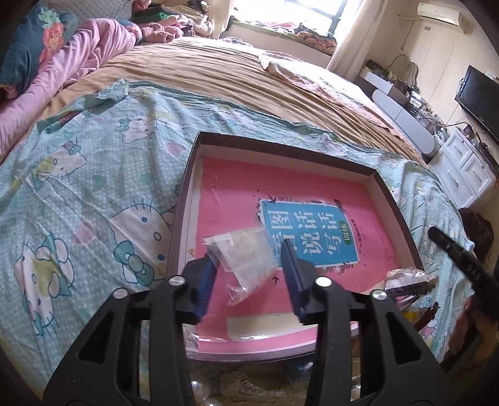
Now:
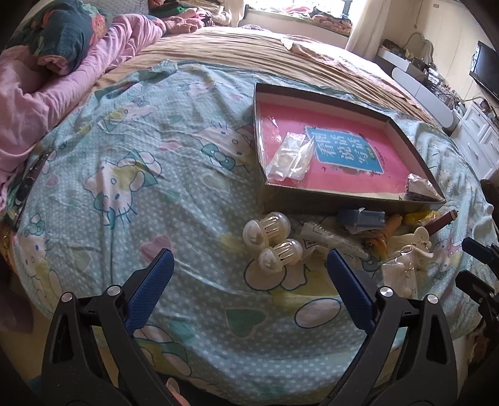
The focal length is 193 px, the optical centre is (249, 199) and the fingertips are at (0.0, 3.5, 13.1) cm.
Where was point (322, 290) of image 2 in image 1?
out of view
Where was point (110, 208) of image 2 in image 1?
[36, 313]
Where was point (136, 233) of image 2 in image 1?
[63, 346]
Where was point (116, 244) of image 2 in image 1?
[50, 355]
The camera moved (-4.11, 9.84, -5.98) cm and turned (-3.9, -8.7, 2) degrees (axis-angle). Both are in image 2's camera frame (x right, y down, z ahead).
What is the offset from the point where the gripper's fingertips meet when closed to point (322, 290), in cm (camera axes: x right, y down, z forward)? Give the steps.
Same point in image 1: out of view, so can't triangulate
Depth ≈ 14.1 cm
Right of the camera ≈ 6.1 cm
Down from the camera ≈ 7.6 cm
Offset = (right, down, depth) - fingertips = (6.1, 7.6, 14.1) - (0.0, 3.5, 13.1) = (6.1, 4.1, 1.0) cm
Would closing now pinch that exact spot? no
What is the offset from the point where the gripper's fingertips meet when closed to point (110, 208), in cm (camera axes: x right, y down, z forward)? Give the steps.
Same point in image 1: (36, 313)
Lens distortion: too large to triangulate
Depth ≈ 15.7 cm
Right of the camera ≈ -14.0 cm
Down from the camera ≈ 0.9 cm
Offset = (right, down, depth) - fingertips = (-14.0, 0.9, 15.7) - (0.0, 3.5, 13.1) = (-14.0, -2.6, 2.6) cm
Would closing now pinch that exact spot? no
